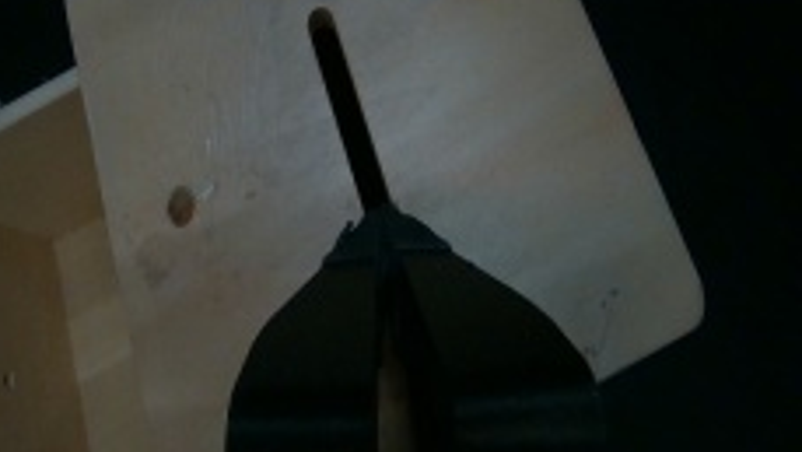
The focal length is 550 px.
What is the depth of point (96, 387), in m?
0.250
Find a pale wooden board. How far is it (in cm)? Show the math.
Pixel: (499, 117)
Edges: (121, 273), (605, 60)
Size in the image = √((605 − 121)² + (273 − 60)²) = 529 px
Real size ≈ 14.6 cm
Distance = focal length × real size ÷ size in the image = 550 × 14.6 ÷ 529 = 15.2 cm
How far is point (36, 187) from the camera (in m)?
0.220
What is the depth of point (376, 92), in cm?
16.1
